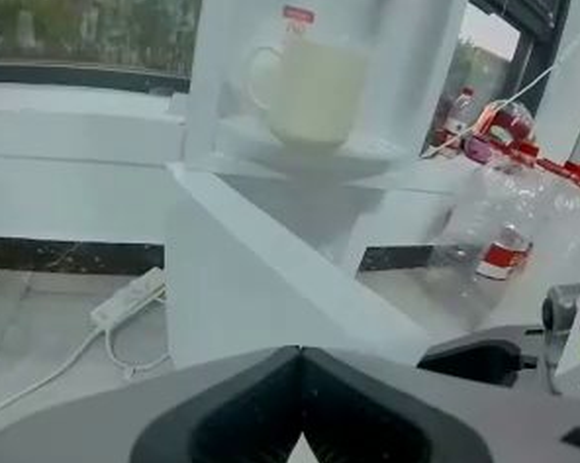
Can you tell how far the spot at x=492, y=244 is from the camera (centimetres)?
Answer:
Roughly 69.1cm from the viewpoint.
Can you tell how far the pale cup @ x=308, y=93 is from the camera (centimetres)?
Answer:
Roughly 23.7cm from the viewpoint.
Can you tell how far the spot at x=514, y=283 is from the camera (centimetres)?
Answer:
Roughly 78.8cm from the viewpoint.
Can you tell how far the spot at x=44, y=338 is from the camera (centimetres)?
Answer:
Roughly 47.5cm from the viewpoint.
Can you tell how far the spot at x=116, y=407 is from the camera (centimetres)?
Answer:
Roughly 6.8cm from the viewpoint.
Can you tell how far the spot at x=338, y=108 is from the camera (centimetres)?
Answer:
Roughly 24.7cm from the viewpoint.
